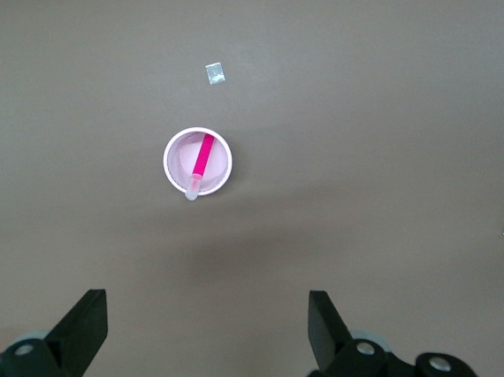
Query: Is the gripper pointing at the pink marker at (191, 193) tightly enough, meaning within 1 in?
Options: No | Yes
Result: No
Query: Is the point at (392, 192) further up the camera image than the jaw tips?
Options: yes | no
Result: yes
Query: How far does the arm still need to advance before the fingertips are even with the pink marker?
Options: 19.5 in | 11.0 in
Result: 11.0 in
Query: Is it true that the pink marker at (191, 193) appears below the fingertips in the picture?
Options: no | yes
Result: no
